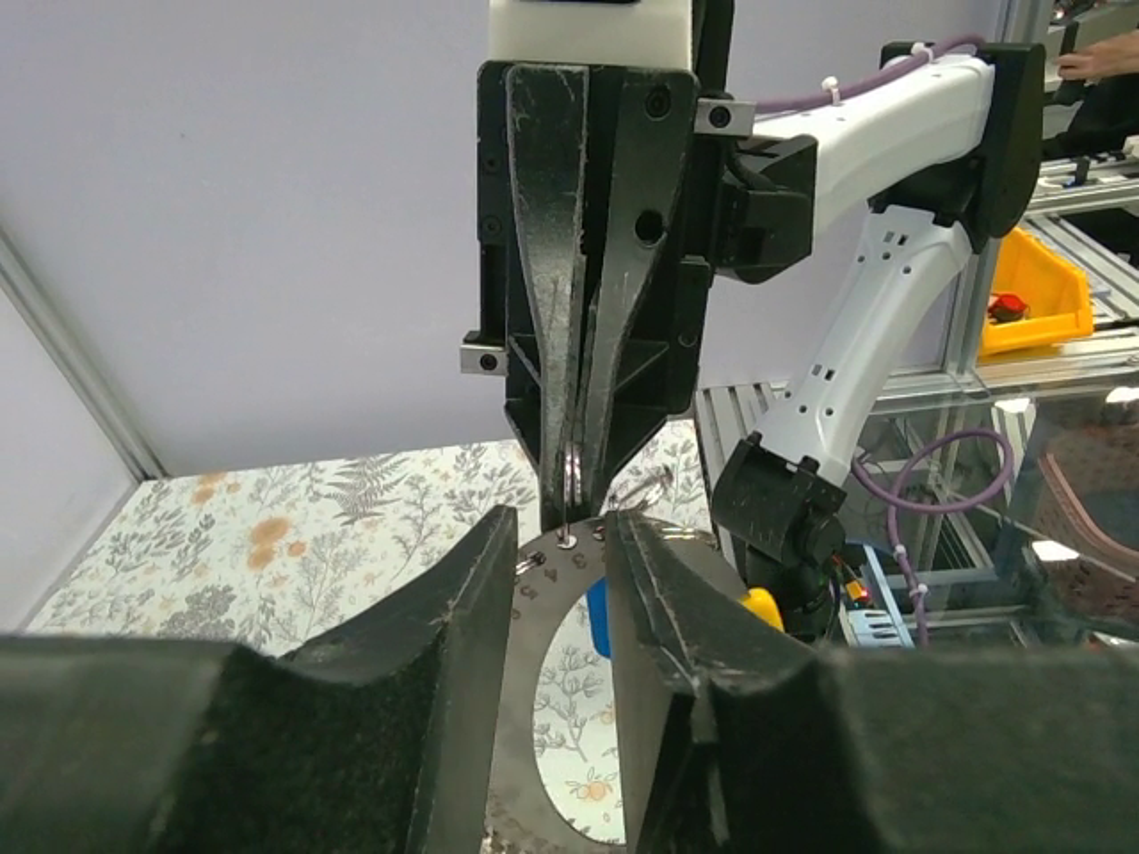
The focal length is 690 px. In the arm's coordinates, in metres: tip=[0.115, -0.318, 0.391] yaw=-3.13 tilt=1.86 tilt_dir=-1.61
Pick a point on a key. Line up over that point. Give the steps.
Key: pixel (570, 477)
Spot straight below the gripper: (564, 562)
Gap right in the image ≈ 0.003 m
Gap up in the image ≈ 0.011 m
Image right, in the arm's axes = (cos(yaw), sin(yaw)) = (cos(-3.13), sin(-3.13)) = (-1.000, -0.012)
Image up, in the arm's axes = (-sin(yaw), cos(yaw)) = (0.012, -1.000)
Move = gap right * image right + gap up * image up = 0.003 * (-1.000, -0.012) + 0.011 * (0.012, -1.000) = (-0.003, -0.011) m
Target = tip + move = (0.115, -0.318) + (-0.003, -0.011) = (0.112, -0.329) m
Distance to move = sqrt((-0.003)^2 + (-0.011)^2) = 0.011 m
Already lined up (within 0.02 m)? 0.011 < 0.02, so yes
